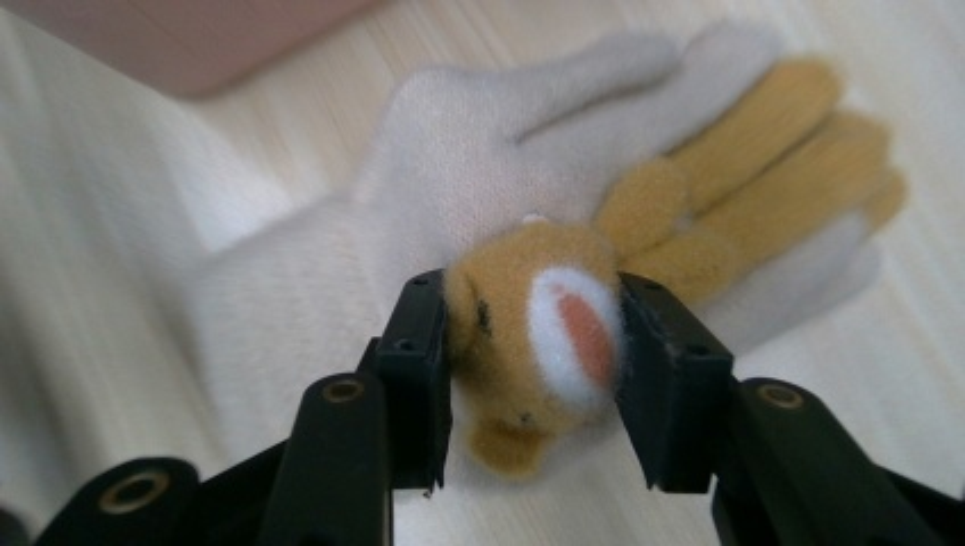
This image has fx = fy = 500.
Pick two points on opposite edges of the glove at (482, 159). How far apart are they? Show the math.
Physical span ≈ 17.2 cm
Opposite edges: (199, 361), (657, 36)
Span in the image = √((657 - 199)² + (361 - 36)²) = 562 px
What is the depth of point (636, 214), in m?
0.12
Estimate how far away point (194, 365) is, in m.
0.16
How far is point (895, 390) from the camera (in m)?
0.15
